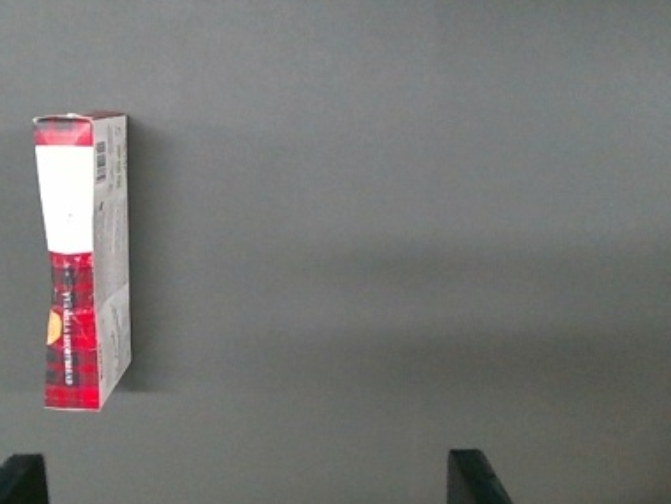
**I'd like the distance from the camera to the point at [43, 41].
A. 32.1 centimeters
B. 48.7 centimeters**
B

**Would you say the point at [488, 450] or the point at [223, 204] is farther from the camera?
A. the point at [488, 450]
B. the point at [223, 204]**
A

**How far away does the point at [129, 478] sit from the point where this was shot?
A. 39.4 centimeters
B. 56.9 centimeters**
B

